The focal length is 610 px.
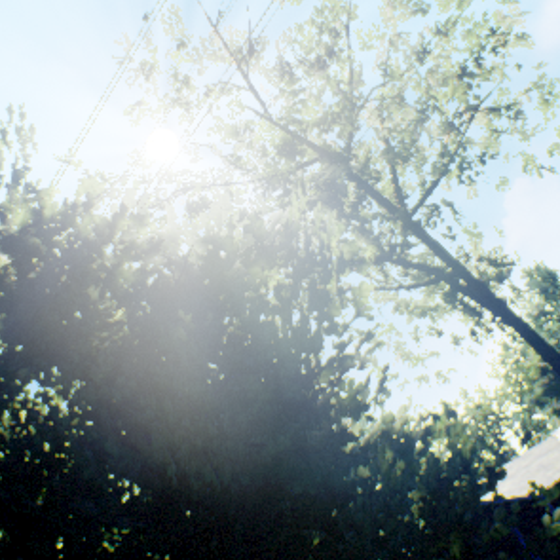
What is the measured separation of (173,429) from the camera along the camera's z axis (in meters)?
2.39

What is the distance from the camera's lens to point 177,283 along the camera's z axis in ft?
14.7

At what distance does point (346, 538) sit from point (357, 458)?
56cm

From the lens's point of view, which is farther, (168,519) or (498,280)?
(498,280)

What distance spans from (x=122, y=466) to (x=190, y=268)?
60.4 inches

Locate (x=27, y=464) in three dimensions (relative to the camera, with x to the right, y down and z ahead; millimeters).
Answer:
(-1360, 953, 3414)

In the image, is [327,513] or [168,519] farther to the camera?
[168,519]

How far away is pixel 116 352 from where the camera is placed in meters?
3.70

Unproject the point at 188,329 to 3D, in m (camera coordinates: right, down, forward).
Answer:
(-0.46, 0.22, 3.08)

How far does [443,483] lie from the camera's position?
2940 mm

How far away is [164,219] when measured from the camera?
21.6 meters

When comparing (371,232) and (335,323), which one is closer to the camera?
(335,323)

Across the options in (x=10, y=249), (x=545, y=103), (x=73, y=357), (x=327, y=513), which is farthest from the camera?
(x=545, y=103)

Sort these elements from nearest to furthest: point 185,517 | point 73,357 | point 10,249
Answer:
point 185,517
point 73,357
point 10,249

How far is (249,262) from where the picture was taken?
151 inches

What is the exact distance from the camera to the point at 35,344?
3972 millimetres

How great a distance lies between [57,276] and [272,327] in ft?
6.00

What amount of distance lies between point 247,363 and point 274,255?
960 millimetres

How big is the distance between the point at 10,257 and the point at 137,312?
3.19ft

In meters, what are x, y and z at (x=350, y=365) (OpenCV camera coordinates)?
(0.38, 0.45, 3.53)

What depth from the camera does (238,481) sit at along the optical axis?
126 inches

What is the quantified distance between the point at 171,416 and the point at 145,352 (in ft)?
7.33

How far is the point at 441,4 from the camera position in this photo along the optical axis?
72.0ft
